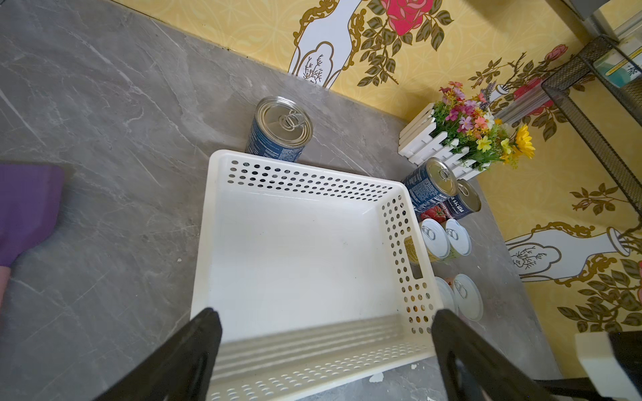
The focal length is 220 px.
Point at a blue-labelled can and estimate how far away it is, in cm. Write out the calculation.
Pixel: (282, 124)
Endpoints: (252, 122), (311, 136)
Apparent size = √((311 − 252)² + (136 − 122)²) = 61 px
Physical size ≈ 8.5 cm
Depth = focal length × physical size / apparent size = 220 × 8.5 / 61 = 30.7 cm
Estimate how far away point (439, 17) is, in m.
0.503
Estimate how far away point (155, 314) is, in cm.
25.5
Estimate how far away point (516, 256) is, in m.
0.708
